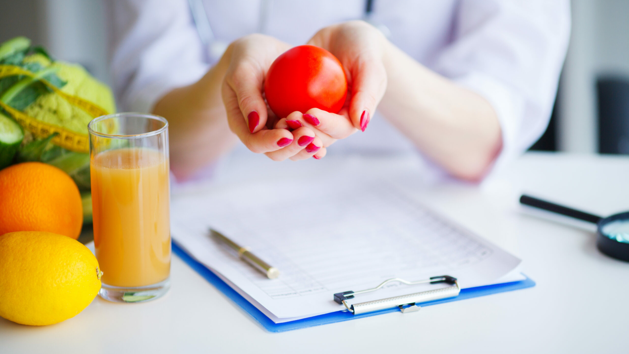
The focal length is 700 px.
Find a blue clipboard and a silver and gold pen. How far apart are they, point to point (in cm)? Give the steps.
Blue clipboard: pixel (336, 314), depth ≈ 55.8 cm
Silver and gold pen: pixel (247, 255), depth ≈ 62.6 cm
Difference in the image plane ≈ 8.6 cm
Depth difference = 62.6 - 55.8 = 6.8 cm
Straight-line distance = sqrt(difference in the image plane^2 + depth difference^2) = sqrt(8.6^2 + 6.8^2) = 11.0 cm
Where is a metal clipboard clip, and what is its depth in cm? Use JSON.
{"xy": [403, 298], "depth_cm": 56.7}
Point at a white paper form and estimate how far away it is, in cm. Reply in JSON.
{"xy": [330, 241], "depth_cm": 68.1}
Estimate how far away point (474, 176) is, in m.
0.848
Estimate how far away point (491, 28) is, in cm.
85.8
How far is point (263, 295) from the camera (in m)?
0.575
